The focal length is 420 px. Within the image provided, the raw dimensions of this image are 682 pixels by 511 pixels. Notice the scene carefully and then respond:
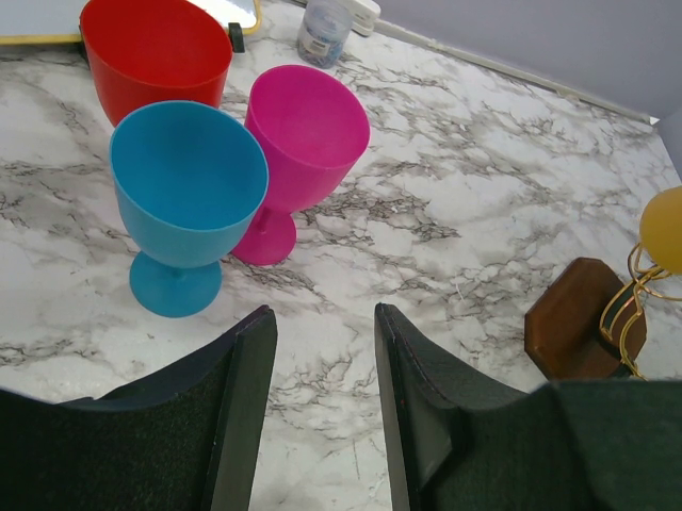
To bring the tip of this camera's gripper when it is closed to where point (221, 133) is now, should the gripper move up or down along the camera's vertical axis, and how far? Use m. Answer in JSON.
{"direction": "up", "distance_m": 0.096}

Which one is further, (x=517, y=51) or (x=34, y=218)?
(x=517, y=51)

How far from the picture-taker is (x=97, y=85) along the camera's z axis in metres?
0.255

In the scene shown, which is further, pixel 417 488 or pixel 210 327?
pixel 210 327

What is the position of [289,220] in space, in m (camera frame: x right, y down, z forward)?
(-0.056, -0.041, 0.422)

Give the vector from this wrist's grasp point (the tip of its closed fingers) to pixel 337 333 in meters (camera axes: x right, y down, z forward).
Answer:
(0.000, 0.050, 0.247)

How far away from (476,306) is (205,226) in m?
0.315

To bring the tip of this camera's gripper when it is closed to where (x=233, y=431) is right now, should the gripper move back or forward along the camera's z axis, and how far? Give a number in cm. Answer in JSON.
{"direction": "back", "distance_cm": 6.1}

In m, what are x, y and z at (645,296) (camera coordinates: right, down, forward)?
(0.437, 0.051, 0.601)

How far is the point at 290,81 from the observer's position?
0.943 ft

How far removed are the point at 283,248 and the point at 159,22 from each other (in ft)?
0.684

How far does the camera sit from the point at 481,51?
70.0 centimetres

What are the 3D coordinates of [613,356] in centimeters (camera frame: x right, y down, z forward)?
(32.6, 11.5, 50.2)

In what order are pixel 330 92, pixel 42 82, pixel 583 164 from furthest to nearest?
pixel 583 164, pixel 42 82, pixel 330 92

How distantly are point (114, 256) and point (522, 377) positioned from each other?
0.426m

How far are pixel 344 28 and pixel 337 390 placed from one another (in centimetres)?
41.9

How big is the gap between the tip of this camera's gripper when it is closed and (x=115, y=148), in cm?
15.1

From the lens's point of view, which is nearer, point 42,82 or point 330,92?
point 330,92

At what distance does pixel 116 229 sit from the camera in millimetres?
357

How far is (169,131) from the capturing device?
0.808ft

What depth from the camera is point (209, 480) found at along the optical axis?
0.073 metres

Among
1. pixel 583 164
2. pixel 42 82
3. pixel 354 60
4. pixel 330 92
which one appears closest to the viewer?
pixel 330 92

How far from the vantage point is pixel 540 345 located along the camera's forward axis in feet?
1.532

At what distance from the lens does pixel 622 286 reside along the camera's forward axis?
56.4cm

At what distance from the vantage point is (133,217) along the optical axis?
213 millimetres

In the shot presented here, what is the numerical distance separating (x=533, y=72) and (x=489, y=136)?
23.2 centimetres

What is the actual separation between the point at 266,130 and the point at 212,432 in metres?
0.271
